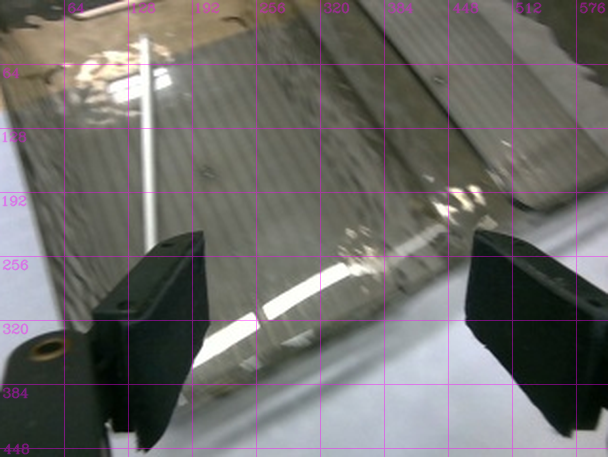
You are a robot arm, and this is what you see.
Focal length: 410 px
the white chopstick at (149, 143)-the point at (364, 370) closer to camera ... the point at (364, 370)
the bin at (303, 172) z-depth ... 26.6 cm
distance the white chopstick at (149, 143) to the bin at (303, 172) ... 10.0 cm
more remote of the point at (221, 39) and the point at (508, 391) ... the point at (221, 39)
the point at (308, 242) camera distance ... 24.7 cm
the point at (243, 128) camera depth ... 27.7 cm
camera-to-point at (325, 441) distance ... 20.6 cm
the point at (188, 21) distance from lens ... 31.1 cm
